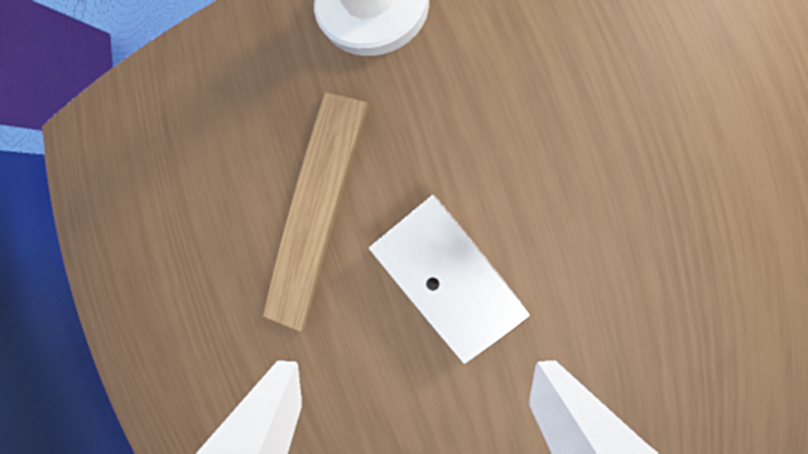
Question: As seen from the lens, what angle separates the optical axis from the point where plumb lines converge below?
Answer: 9 degrees

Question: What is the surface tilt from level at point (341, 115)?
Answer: 0 degrees

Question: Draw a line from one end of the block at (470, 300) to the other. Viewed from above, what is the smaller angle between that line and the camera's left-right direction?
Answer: 50 degrees

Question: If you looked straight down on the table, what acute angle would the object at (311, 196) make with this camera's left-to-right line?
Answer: 73 degrees

